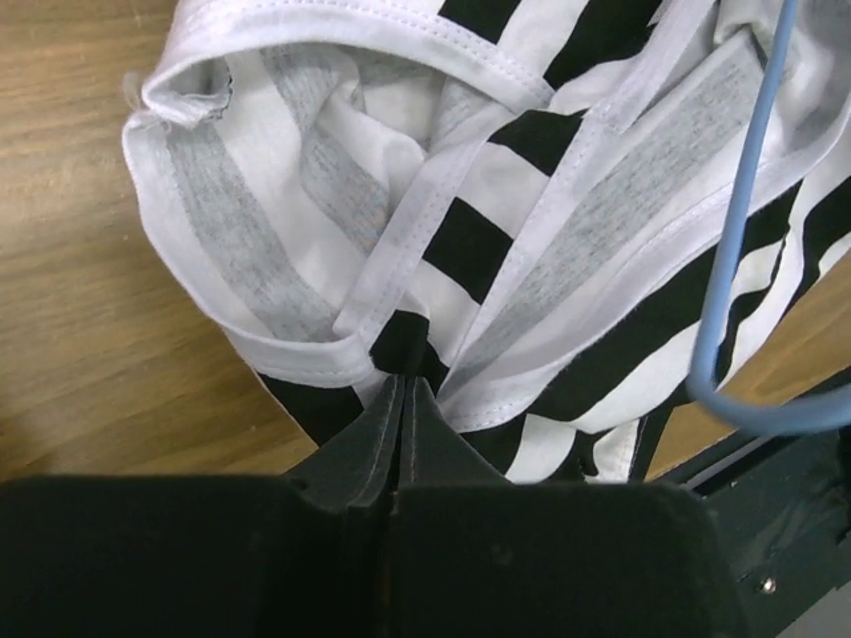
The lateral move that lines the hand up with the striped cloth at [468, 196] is 0.7 inches to the right.
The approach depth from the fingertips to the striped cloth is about 1.5 inches.
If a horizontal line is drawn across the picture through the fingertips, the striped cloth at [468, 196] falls above it.
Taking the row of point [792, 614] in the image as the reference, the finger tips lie above it.
